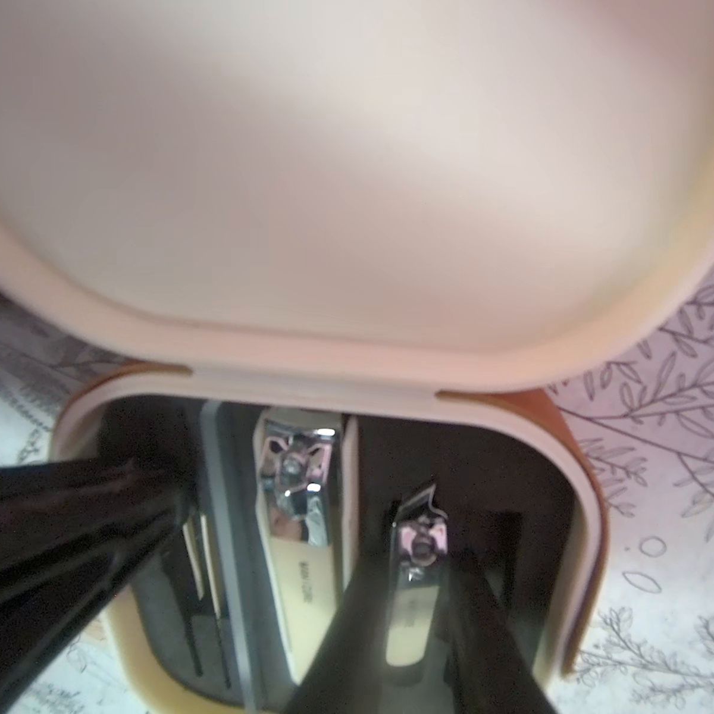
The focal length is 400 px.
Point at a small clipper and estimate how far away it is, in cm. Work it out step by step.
Location: (419, 541)
Opposite edges: (391, 574), (442, 577)
Span in the image = sqrt((442 - 391)**2 + (577 - 574)**2) = 51 px
Actual span ~ 1.1 cm
Distance from the camera = focal length * actual span / span in the image = 400 * 1.1 / 51 = 8.6 cm
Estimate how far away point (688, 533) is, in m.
0.10
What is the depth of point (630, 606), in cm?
10.6
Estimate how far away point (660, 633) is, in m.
0.11
